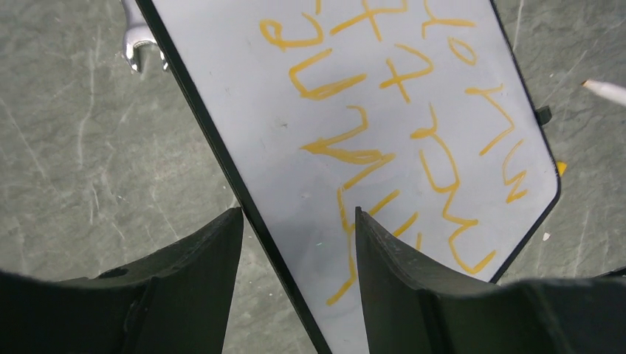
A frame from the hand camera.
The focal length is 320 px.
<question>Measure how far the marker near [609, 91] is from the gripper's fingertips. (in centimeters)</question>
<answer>About 40.8cm straight-line.</answer>
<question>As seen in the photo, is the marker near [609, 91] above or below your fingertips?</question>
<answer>The marker near [609, 91] appears above the fingertips in the photo.</answer>
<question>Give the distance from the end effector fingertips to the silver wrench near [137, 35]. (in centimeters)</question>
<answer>Distance is 25.2cm.</answer>
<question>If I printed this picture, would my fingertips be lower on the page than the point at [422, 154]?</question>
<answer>Yes.</answer>
